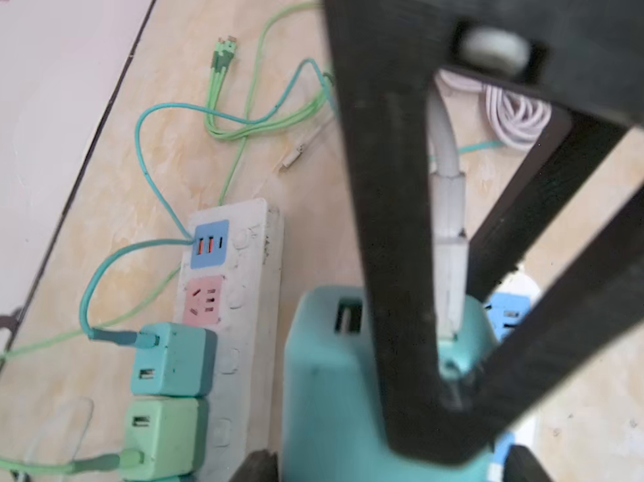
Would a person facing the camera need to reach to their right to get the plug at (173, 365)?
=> Yes.
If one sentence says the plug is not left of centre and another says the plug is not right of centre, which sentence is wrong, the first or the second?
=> The first.
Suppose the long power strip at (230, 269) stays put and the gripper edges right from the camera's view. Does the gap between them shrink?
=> No.
